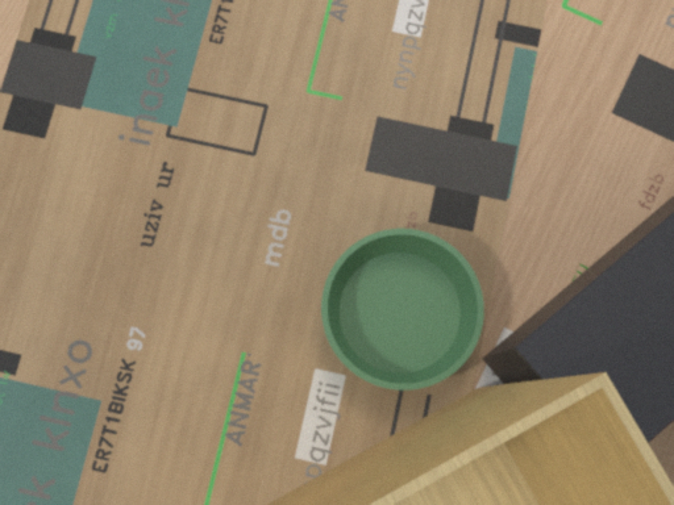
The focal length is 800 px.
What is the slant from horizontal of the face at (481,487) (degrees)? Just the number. 0
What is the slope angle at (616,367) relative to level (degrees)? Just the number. 0
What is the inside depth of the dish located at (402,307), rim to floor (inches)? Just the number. 0.7
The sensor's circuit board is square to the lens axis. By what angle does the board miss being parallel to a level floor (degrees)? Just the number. 11
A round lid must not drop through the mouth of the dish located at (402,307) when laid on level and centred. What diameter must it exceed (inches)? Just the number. 2.9
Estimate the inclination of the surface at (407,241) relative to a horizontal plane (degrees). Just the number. 73
